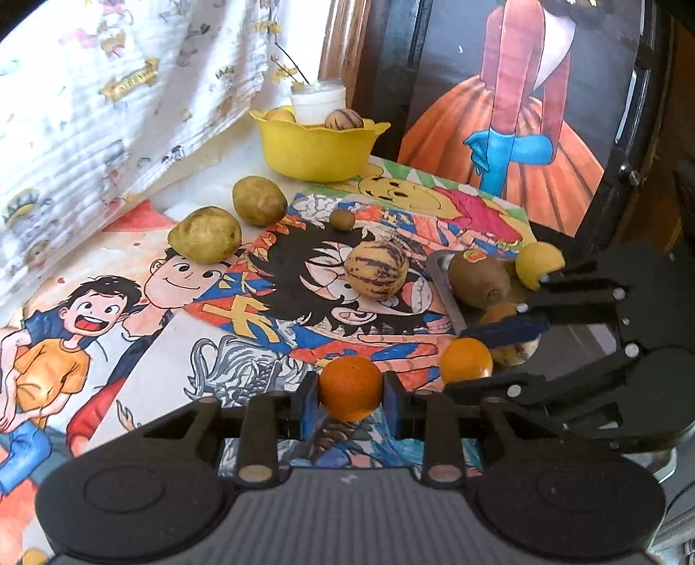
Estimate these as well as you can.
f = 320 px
Question: Say how far the counter at pixel <143, 356> is from the dark painted panel at pixel <521, 108>.
Answer: 896mm

Question: Has the striped melon at pixel <376, 270> got more than 500mm of space between it and the camera? True or false?
Answer: false

Question: Compare the depth of the dark painted panel at pixel <521, 108> and the white printed cloth at pixel <108, 100>. Which is farther?
Answer: the dark painted panel

Question: The point at <538, 181> is less than 300mm from camera, true? True or false?
Answer: false

Question: Estimate, in the real 3D scene, the distance from the white printed cloth at pixel <108, 100> to the point at <575, 523>.
Answer: 332mm

